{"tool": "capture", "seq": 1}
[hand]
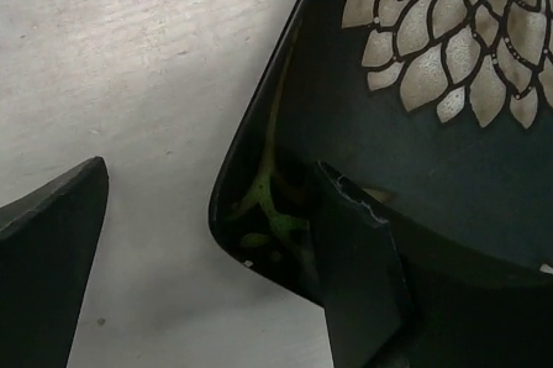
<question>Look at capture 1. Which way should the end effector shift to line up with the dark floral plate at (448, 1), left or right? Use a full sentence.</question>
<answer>For alignment with the dark floral plate at (448, 1), the direction of travel is right.</answer>
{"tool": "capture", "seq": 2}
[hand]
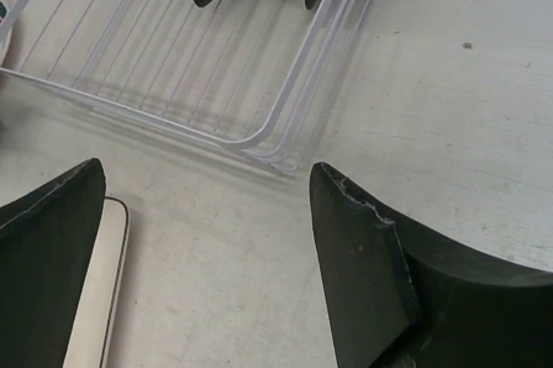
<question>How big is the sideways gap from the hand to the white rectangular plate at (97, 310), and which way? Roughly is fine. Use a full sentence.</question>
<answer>The left/right displacement of the white rectangular plate at (97, 310) relative to the tool tip is 101 mm left.</answer>
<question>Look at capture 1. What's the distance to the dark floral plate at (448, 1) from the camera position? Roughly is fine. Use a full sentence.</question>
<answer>The dark floral plate at (448, 1) appears at a camera distance of 155 mm.</answer>
